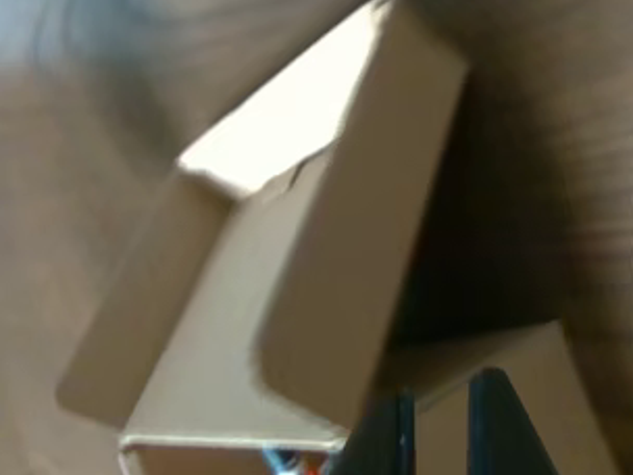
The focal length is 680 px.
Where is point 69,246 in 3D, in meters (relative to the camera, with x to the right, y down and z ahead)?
(-0.222, 0.007, 0.664)

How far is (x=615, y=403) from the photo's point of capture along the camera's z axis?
8.89 inches

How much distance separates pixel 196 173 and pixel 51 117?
288 millimetres

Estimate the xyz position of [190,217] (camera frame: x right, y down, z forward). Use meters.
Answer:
(-0.065, -0.011, 0.377)

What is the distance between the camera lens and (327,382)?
0.584ft

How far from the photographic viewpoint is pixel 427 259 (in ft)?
0.921

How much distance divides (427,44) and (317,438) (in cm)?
13.1

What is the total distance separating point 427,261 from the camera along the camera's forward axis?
28.1 centimetres

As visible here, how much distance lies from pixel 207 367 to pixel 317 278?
4.74 inches

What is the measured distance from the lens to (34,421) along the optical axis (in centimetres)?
100.8

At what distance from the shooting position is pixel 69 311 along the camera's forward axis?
0.718 m

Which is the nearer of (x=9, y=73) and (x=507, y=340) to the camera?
(x=507, y=340)

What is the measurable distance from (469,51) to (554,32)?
0.037 meters

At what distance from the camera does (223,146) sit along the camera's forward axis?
1.117 feet

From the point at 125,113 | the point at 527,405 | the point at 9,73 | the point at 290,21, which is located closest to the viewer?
the point at 527,405

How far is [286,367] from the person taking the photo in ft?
0.564

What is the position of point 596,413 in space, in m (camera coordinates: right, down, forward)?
(0.100, 0.063, 0.233)

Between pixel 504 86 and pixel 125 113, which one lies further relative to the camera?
pixel 125 113

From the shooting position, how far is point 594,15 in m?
0.191

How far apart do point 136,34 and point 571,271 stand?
0.323m

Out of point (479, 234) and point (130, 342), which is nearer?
point (479, 234)

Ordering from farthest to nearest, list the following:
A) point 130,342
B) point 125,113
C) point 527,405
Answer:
point 125,113, point 130,342, point 527,405

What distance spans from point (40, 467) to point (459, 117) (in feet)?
3.247
